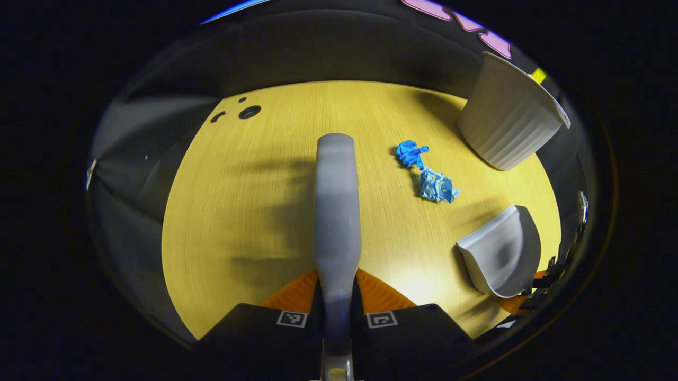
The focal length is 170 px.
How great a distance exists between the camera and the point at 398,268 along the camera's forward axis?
16.9cm

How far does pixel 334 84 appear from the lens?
33.6cm

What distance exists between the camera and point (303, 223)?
192 millimetres

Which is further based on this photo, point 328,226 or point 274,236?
point 274,236

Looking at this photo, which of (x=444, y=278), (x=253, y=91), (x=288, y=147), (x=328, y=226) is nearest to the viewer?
(x=328, y=226)

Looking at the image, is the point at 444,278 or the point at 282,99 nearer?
the point at 444,278

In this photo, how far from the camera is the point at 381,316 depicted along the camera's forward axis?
0.063m

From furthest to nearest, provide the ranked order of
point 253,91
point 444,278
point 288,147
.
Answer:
point 253,91 > point 288,147 > point 444,278

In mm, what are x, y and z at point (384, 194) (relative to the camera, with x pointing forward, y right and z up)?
(210, 59, -2)

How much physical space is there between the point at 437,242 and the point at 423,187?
8.4 cm

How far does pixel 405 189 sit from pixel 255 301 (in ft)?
0.824

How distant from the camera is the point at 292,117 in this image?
0.275 meters

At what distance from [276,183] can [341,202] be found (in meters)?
0.128

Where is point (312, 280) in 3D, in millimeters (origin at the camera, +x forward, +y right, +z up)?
(115, -20, -76)

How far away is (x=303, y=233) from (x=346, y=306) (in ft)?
0.365

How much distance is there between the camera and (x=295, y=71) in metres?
0.294

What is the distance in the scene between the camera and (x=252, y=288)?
152mm

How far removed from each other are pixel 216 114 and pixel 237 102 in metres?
0.063

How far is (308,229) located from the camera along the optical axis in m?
0.188

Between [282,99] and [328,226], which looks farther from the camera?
[282,99]

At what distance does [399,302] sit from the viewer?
0.079m

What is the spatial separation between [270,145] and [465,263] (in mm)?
350

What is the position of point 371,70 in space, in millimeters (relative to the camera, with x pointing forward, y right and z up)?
(305, 82, 345)
